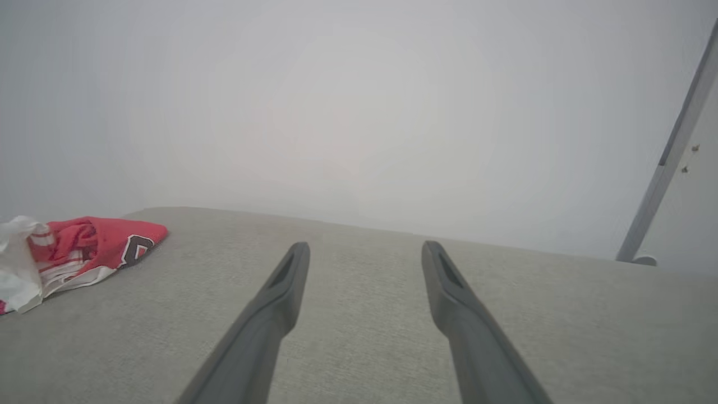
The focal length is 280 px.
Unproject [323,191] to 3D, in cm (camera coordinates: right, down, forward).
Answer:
(-7.5, -2.1, 61.8)

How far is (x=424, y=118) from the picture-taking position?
1.644 ft

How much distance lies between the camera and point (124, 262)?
356mm

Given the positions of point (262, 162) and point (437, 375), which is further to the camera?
point (262, 162)

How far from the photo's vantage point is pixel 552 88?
0.43 m

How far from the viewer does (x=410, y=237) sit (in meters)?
0.42

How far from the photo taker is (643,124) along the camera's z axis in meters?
0.41

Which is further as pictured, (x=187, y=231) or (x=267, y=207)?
(x=267, y=207)

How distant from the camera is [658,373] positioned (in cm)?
20.7

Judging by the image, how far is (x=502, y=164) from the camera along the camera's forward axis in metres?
0.49

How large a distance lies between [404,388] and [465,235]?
410 millimetres

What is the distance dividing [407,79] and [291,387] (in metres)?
0.47

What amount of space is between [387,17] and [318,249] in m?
0.40

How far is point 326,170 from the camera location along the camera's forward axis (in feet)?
1.96

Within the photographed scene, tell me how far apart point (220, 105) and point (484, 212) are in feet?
1.98

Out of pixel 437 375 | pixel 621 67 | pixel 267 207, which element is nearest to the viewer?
pixel 437 375

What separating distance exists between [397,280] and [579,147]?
0.40 metres

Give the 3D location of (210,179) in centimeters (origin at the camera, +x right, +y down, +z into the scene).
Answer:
(-37.0, -5.5, 69.4)

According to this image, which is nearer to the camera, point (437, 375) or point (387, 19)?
point (437, 375)

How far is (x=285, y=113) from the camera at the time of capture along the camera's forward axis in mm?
571

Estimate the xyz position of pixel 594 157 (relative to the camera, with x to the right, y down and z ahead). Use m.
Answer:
(0.400, -0.073, 0.451)

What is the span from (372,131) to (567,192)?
1.217ft

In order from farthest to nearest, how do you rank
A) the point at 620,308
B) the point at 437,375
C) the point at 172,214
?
the point at 172,214 → the point at 620,308 → the point at 437,375
